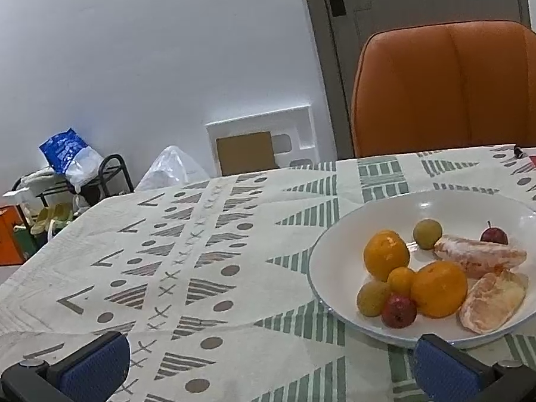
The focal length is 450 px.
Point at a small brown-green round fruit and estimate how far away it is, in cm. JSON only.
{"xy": [374, 294], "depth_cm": 32.2}
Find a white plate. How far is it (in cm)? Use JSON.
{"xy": [337, 272], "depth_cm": 36.4}
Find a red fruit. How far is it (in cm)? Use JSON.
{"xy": [400, 308], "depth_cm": 30.4}
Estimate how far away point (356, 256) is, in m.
0.384
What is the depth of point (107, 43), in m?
1.782
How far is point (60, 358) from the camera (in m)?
0.376
